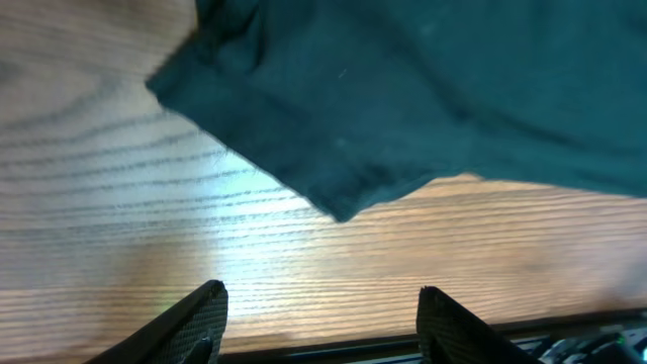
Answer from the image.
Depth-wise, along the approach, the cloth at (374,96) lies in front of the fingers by 3.6 inches.
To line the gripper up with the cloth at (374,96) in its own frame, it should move 1.0 inches to the right and 1.6 inches up.
